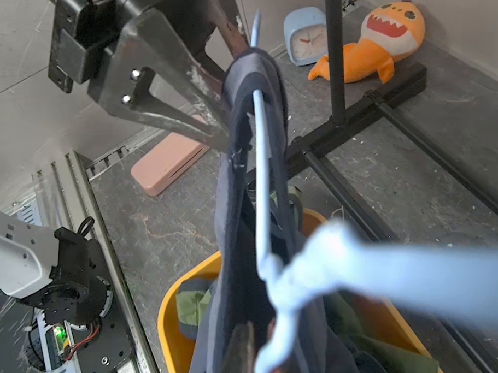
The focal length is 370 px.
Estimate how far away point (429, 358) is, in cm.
36.6
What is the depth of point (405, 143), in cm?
61.7
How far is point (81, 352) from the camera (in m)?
0.505
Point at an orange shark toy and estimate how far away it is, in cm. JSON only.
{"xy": [393, 25], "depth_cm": 67.4}
